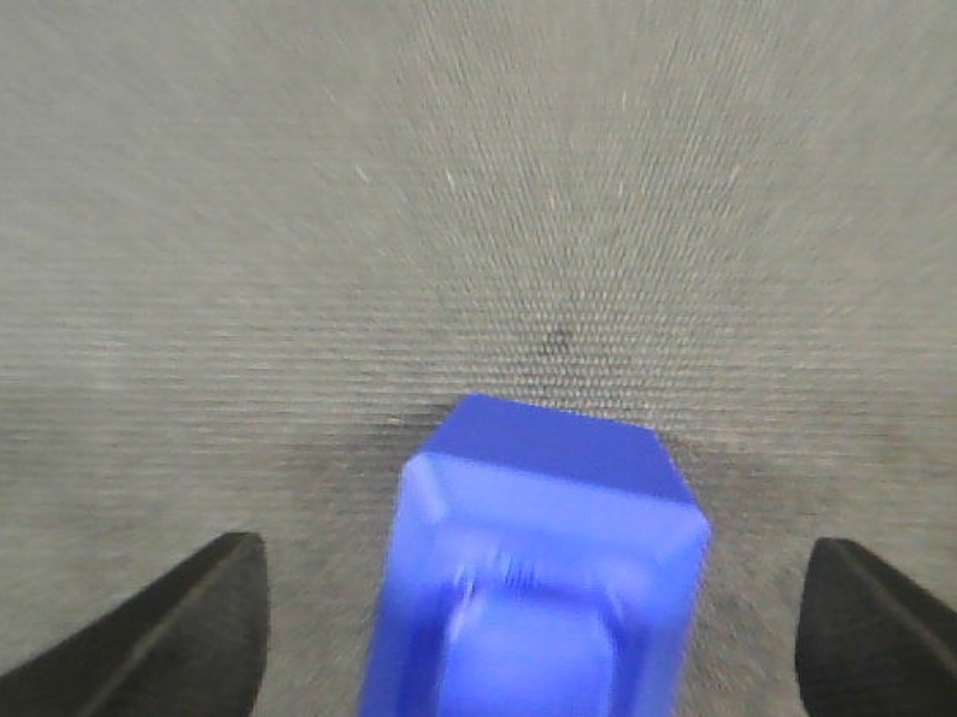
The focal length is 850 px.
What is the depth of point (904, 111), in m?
0.191
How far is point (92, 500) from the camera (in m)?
0.209
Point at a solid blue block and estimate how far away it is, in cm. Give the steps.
Location: (549, 542)
Endpoints: (387, 564), (688, 624)
Apparent size = √((688 - 387)² + (624 - 564)²) = 307 px
Actual size ≈ 4.6 cm
Distance from the camera = focal length · actual size / apparent size = 850 · 4.6 / 307 = 12.7 cm
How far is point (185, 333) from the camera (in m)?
0.204
